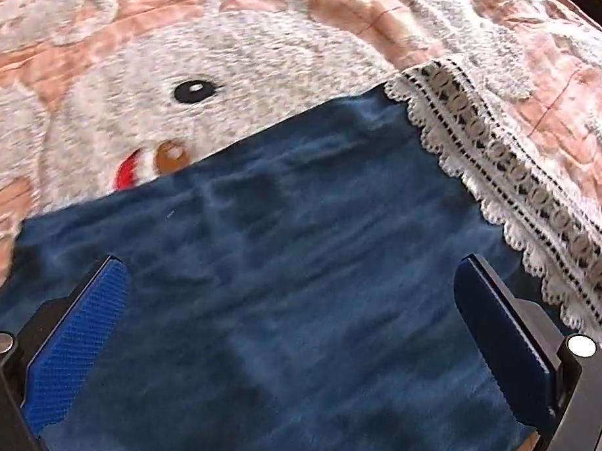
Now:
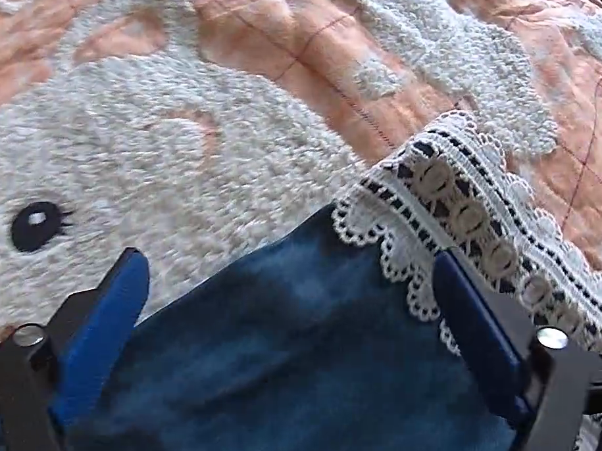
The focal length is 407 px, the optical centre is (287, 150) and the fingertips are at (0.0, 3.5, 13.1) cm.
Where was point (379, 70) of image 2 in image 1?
[419, 36]
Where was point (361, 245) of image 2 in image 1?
[398, 100]
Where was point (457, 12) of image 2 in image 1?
[478, 15]
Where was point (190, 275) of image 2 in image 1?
[300, 110]
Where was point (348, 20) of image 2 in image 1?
[404, 9]
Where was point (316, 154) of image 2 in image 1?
[378, 70]
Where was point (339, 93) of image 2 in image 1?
[394, 44]
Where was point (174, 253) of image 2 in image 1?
[291, 105]
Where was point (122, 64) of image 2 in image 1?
[257, 15]
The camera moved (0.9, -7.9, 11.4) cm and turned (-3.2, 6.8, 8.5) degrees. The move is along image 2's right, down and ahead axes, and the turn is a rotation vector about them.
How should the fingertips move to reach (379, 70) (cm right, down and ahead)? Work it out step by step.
In image 1: (419, 36)
Lens distortion: too large to triangulate
Depth ~ 19.1 cm
Right of the camera ~ 4.4 cm
Down from the camera ~ -3.9 cm
From the fingertips = (right, down, depth) - fingertips = (4.4, -3.9, 19.1) - (0.0, 3.5, 13.1) = (4.4, -7.4, 6.0) cm
Between the fingers? no
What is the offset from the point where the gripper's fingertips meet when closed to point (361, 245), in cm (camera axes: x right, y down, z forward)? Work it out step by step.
In image 1: (398, 100)
Lens distortion: small
With the camera's turn undone = (398, 100) rotated by (3.2, -6.8, -8.5) degrees = (338, 66)
Shift in y = 66 - 245 = -179 px
Pixels from centre = 66 - 150 = -84 px
Depth = (focal length * move down - pixels from centre * move ahead) / shift = (407 * (-7.9) - (-84) * 11.4) / (-179) = (-3215.3 - (-957.6)) / (-179) = -2257.7 / (-179) = 12.6 cm
Right of the camera = (x - centre x) * depth / focal length = (361 - 287) * 12.6 / 407 = 2.3 cm
Down from the camera = (y - centre y) * depth / focal length = (245 - 150) * 12.6 / 407 = 2.9 cm
From the fingertips = (right, down, depth) - fingertips = (2.3, 2.9, 12.6) - (0.0, 3.5, 13.1) = (2.3, -0.6, -0.5) cm
Between the fingers? maybe
